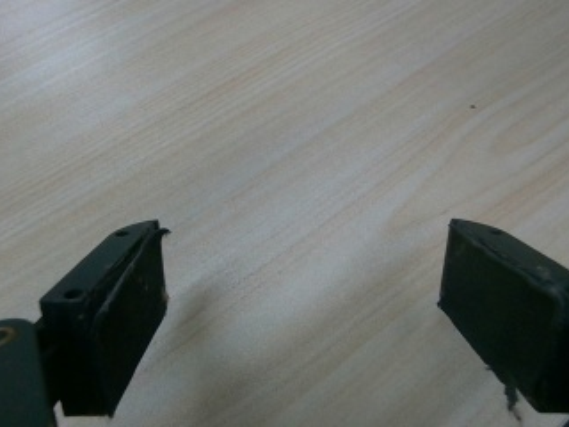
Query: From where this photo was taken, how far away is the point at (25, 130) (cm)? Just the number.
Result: 14.3
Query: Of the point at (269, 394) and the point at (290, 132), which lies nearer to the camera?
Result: point at (269, 394)
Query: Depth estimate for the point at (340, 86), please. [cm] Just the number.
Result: 15.5
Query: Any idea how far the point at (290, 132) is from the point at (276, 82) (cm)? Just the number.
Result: 2.6
